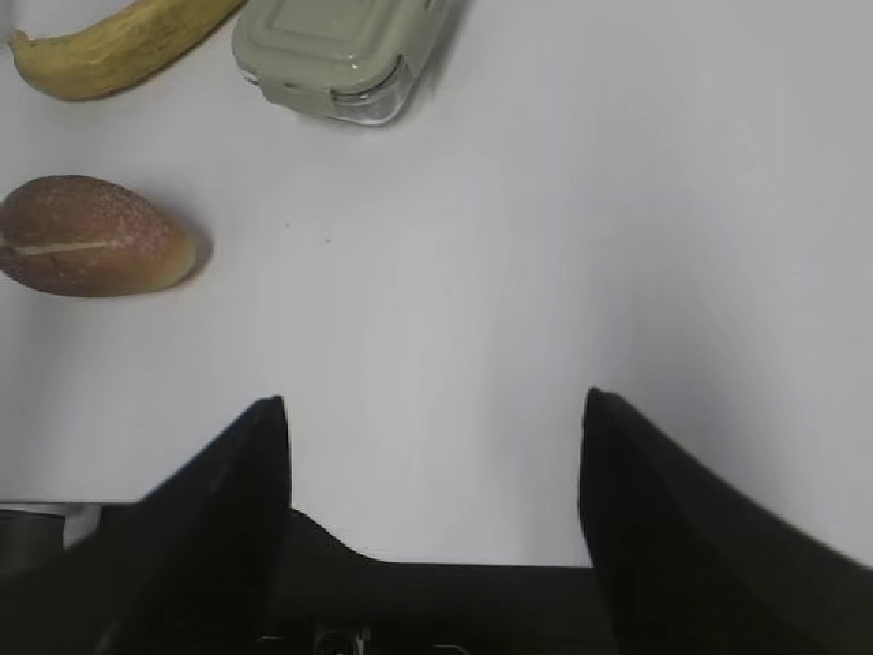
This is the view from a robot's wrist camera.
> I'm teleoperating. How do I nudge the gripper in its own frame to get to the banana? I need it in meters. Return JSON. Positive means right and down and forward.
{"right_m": -0.203, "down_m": -0.036, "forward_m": 0.351}
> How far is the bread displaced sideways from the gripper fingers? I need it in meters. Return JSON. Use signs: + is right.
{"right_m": -0.171}
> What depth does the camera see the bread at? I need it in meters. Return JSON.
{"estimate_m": 0.339}
